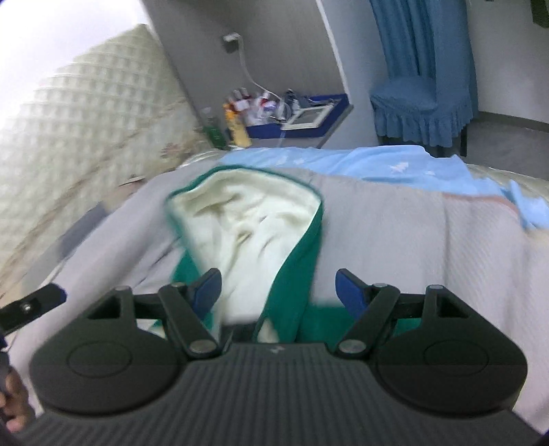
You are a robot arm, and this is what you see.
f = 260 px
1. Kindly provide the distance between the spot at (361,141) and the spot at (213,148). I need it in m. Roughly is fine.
Roughly 0.67 m in a straight line.
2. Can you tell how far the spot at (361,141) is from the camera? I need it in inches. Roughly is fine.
The depth is 43 in.
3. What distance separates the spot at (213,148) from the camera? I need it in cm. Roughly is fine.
It's about 102 cm away.
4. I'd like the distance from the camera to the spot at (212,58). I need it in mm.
I'd say 963 mm.
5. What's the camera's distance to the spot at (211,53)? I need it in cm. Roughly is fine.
95 cm from the camera.
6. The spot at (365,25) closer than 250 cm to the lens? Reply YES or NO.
YES
